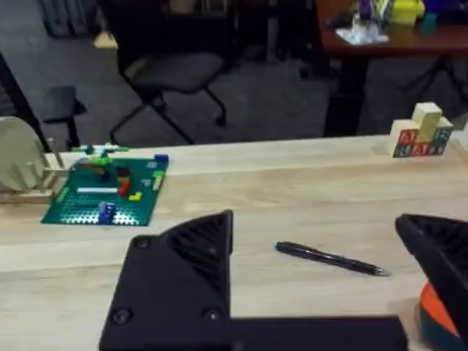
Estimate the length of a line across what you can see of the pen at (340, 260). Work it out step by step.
Real size ≈ 14.1 cm
Opposite edges: (276, 244), (387, 272)
Size in pixels = sqrt((387 - 276)^2 + (272 - 244)^2) = 114 px
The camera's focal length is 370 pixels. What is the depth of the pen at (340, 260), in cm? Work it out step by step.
Distance from the camera = focal length * real size / size in pixels = 370 * 14.1 / 114 = 45.8 cm
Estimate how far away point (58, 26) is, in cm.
364.7
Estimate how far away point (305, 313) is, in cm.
42.3
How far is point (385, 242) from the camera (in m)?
0.501
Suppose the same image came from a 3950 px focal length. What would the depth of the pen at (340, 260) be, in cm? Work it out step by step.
Distance from the camera = focal length * real size / size in pixels = 3950 * 14.1 / 114 = 488.6 cm
